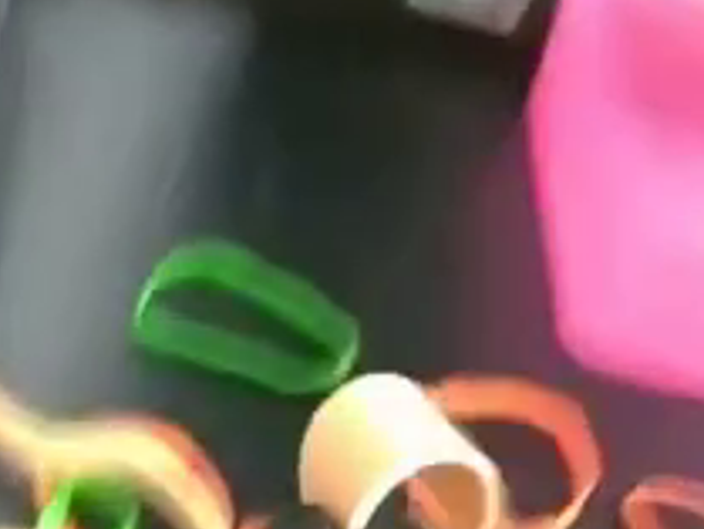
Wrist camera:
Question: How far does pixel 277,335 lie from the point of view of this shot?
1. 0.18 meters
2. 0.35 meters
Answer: 2. 0.35 meters

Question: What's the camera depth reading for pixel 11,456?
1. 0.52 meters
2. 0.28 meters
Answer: 2. 0.28 meters

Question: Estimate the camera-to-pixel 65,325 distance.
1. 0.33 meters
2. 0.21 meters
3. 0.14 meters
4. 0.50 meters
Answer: 1. 0.33 meters

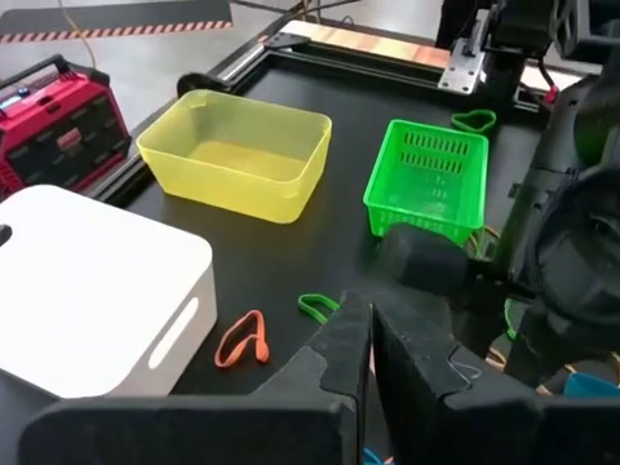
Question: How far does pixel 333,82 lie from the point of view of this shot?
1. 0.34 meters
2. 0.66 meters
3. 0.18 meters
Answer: 2. 0.66 meters

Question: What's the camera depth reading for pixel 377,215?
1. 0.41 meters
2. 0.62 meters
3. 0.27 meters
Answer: 1. 0.41 meters

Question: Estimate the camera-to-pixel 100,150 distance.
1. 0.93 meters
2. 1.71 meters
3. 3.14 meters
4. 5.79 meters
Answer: 2. 1.71 meters

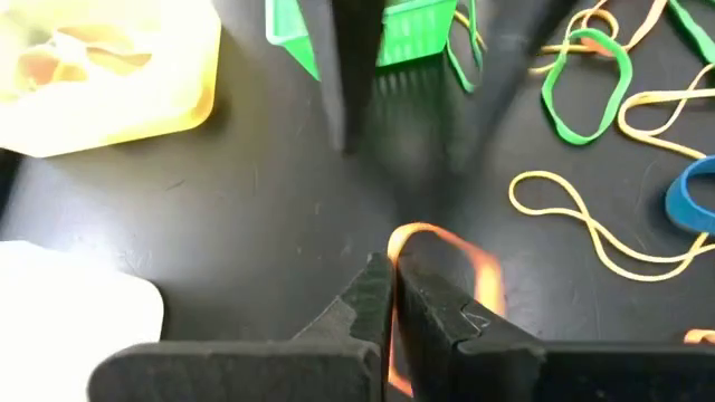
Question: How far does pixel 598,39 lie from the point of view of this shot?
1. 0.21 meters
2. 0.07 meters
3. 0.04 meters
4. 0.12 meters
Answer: 1. 0.21 meters

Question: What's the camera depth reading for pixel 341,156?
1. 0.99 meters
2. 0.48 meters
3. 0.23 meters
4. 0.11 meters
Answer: 3. 0.23 meters

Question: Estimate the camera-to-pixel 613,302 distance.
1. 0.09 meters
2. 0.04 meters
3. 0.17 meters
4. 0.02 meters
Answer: 3. 0.17 meters

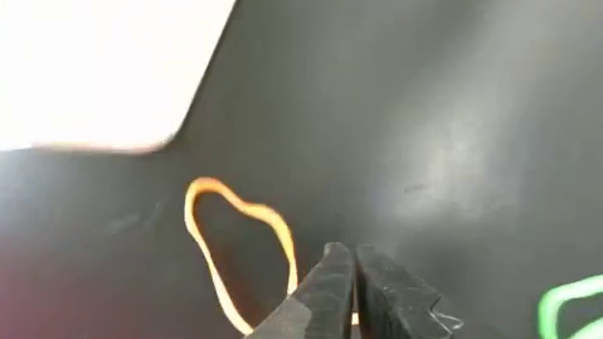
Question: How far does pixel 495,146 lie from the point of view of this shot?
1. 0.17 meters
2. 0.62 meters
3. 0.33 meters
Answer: 1. 0.17 meters

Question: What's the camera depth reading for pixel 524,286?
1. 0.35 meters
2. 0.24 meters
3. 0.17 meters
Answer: 3. 0.17 meters

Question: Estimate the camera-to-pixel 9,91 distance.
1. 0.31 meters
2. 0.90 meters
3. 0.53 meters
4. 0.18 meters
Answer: 4. 0.18 meters

